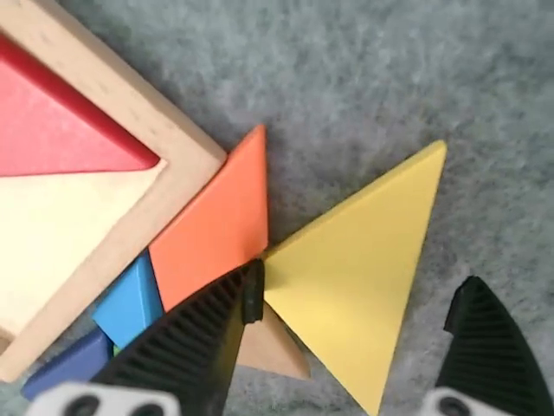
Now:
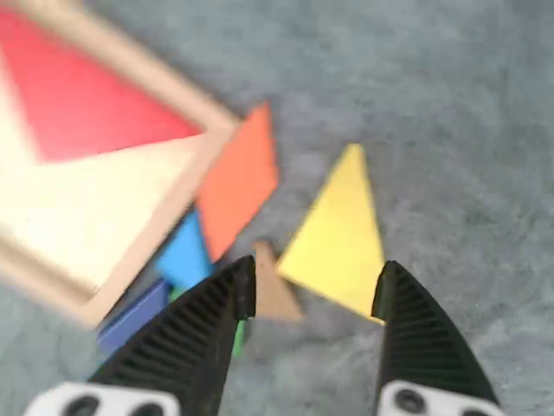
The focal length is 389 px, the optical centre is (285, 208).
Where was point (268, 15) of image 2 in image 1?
out of view
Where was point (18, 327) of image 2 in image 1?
out of view
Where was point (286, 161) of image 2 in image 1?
[285, 193]
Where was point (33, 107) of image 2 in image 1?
out of view
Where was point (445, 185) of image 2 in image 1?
[532, 246]
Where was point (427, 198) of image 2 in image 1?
[499, 261]
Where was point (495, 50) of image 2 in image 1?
out of view
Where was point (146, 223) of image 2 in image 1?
[74, 259]
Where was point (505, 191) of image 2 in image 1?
out of view
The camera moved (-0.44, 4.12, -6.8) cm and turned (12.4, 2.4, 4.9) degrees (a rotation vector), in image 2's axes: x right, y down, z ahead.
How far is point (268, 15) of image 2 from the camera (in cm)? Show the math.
Match in image 1: out of view, so can't triangulate
Estimated depth ≈ 15.9 cm
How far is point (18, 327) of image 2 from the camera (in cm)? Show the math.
Match in image 1: out of view, so can't triangulate
Estimated depth ≈ 19.7 cm
